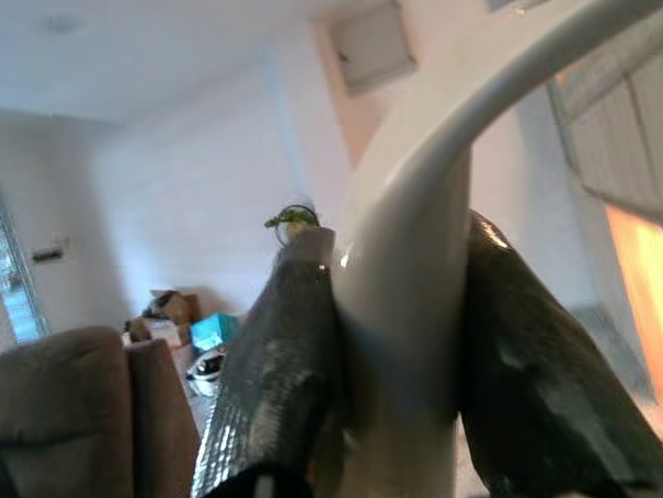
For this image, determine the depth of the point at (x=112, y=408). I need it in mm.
around 939 mm

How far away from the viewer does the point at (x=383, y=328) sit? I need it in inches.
around 2.6 in

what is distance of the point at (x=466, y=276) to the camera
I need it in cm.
around 6.8 cm

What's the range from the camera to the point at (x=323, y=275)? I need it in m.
around 0.068 m

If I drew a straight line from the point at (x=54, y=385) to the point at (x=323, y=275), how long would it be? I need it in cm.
around 107.4 cm

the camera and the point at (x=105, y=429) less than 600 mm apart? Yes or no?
no

